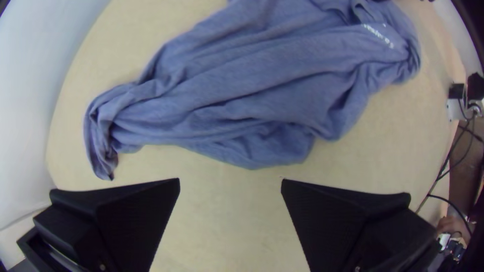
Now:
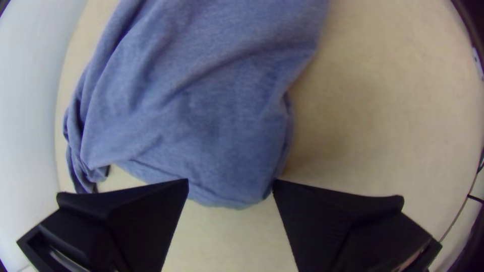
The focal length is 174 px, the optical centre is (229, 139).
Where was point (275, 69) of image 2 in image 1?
[343, 83]
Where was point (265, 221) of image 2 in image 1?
[316, 171]
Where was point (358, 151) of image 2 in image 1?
[367, 135]
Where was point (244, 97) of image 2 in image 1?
[327, 92]
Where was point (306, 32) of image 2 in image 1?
[358, 70]
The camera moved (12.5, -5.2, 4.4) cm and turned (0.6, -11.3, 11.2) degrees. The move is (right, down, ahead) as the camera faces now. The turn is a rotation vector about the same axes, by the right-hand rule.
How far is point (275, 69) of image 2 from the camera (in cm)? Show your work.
Match in image 1: (343, 83)
Lens distortion: too large to triangulate
Estimated depth ~ 10.0 cm
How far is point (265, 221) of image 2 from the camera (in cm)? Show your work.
Match in image 1: (316, 171)
Lens distortion: too large to triangulate
Estimated depth ~ 13.2 cm
